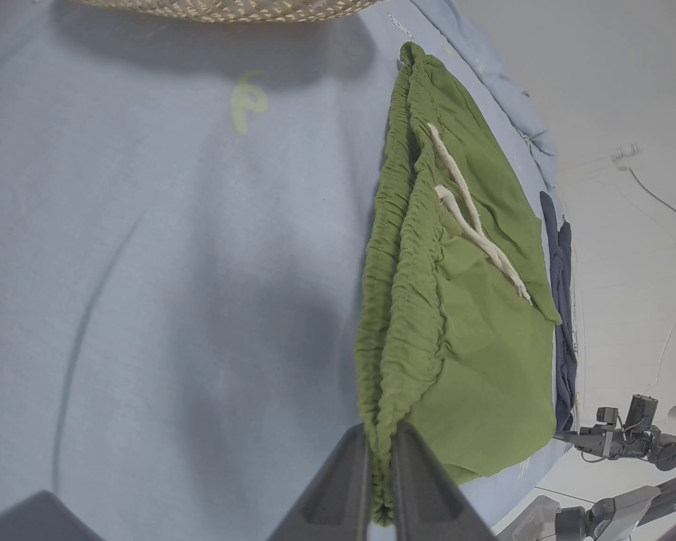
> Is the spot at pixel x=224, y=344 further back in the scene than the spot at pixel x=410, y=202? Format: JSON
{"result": false}
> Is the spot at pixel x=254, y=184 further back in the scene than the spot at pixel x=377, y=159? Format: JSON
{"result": false}
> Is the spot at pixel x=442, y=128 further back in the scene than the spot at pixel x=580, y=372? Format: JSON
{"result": false}
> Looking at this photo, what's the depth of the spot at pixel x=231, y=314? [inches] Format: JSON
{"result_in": 3.7}
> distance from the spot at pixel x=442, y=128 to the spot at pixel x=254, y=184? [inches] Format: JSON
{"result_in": 6.5}
